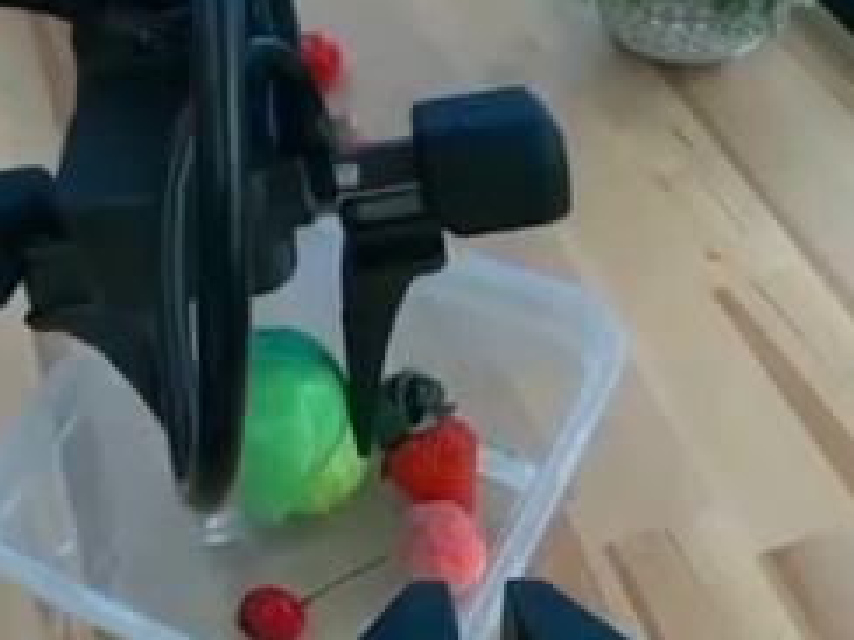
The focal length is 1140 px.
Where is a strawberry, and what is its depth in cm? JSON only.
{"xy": [432, 466], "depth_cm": 39.7}
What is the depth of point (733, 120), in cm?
52.3
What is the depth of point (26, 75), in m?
0.59
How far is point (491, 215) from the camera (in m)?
0.33
